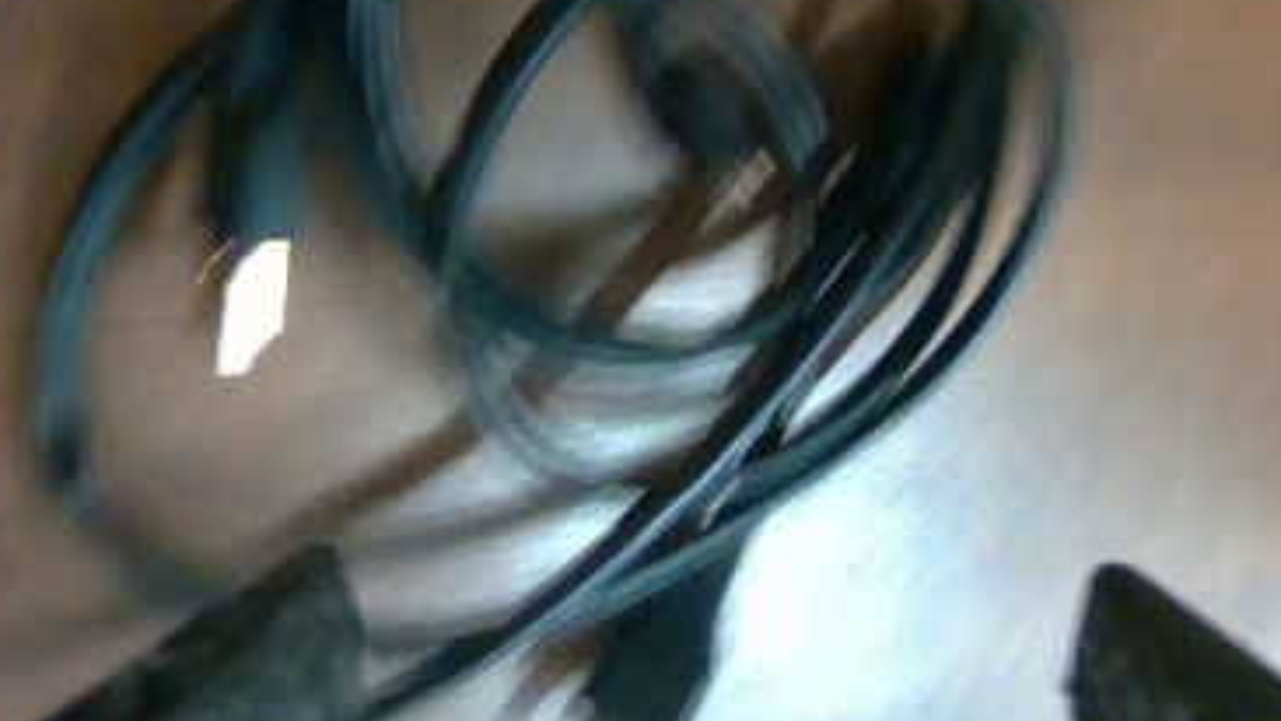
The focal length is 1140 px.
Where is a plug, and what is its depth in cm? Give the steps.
Position in the image: (652, 663)
Endpoints: (599, 652), (697, 698)
Size in the image = √((697 − 599)² + (698 − 652)²) = 108 px
True size ≈ 2.0 cm
Depth = focal length × true size ÷ size in the image = 1140 × 2.0 ÷ 108 = 21.1 cm
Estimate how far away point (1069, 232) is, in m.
0.25
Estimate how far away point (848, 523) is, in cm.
23.5
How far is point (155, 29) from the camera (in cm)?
14.2
